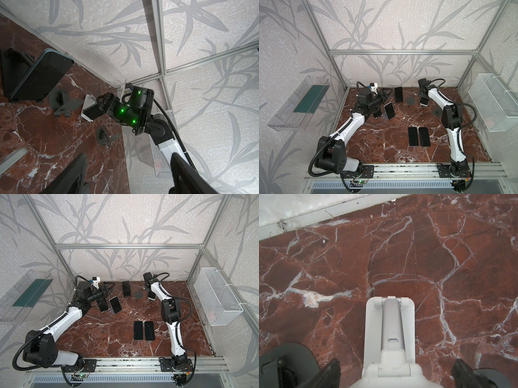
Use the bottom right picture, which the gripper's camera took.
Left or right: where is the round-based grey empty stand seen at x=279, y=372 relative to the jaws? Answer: Left
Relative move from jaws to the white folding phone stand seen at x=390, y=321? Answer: Left: 0.3 cm, up: 0.1 cm, forward: 4.3 cm
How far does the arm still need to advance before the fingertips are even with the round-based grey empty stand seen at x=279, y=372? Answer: Approximately 3.5 cm
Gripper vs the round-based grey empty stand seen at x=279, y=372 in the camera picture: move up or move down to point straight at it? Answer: Down
